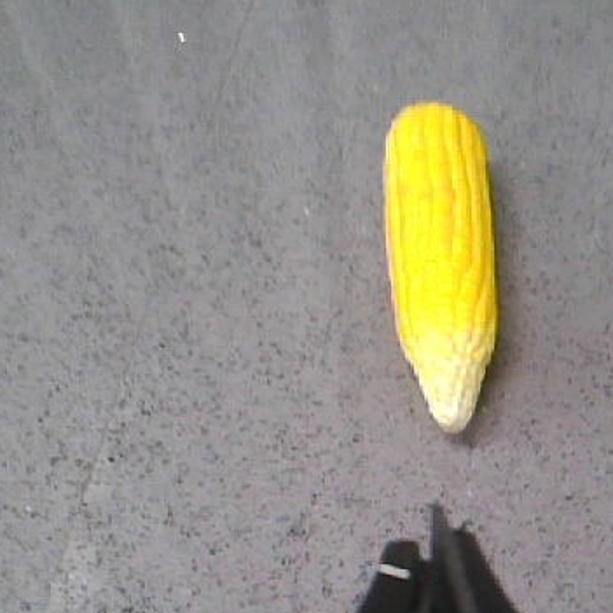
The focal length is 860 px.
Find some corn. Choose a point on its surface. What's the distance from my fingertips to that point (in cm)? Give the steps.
Where the fingertips would meet: at (440, 603), depth ≈ 11.7 cm
Corn: at (437, 185), depth ≈ 38.2 cm
Forward = object depth - fingertip depth = 38.2 - 11.7 = 26.5 cm
Right of the fingertips ≈ 0.5 cm
Down from the fingertips ≈ -11.3 cm
Distance = √(forward² + right² + down²) = √(26.5² + 0.5² + (-11.3)²) = 28.8 cm
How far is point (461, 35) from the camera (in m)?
0.55
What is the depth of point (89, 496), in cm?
33.3
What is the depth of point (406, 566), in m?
0.10
